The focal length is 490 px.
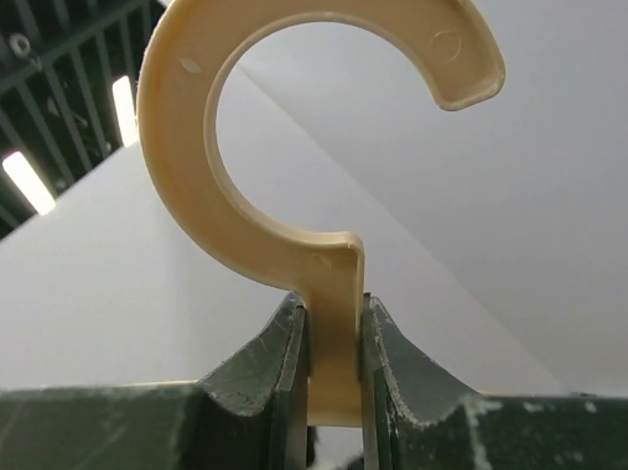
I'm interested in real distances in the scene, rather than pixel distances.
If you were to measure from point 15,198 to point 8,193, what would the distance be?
0.306 feet

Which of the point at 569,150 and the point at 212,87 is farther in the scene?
the point at 569,150

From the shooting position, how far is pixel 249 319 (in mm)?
809

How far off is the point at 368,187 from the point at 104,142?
297.4 cm

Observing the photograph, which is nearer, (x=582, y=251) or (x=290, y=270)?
(x=290, y=270)

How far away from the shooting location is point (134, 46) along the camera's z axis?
2.951 meters

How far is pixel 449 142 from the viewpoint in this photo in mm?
698

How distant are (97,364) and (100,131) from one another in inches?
115.37

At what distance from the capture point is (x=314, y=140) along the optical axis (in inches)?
36.61

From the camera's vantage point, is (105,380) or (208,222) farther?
(105,380)

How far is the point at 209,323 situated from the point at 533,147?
54.4 cm

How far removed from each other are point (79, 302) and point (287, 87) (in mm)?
492

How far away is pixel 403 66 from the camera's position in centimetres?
65.8

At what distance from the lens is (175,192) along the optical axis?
11.2 cm

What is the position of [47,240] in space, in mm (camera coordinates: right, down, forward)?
(-406, 9, 760)

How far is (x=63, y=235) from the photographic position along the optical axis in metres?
0.768

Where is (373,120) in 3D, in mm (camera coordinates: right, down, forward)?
(95, -182, 778)

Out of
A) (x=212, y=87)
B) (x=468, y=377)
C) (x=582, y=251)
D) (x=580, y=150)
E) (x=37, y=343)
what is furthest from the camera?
(x=468, y=377)

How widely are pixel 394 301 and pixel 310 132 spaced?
1.151 ft

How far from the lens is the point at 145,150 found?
4.25 inches

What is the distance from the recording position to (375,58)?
2.237 ft

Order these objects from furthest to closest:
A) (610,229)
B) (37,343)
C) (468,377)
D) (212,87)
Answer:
(468,377) → (37,343) → (610,229) → (212,87)

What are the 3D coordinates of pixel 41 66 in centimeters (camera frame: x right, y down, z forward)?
(-137.4, -85.3, 253.4)
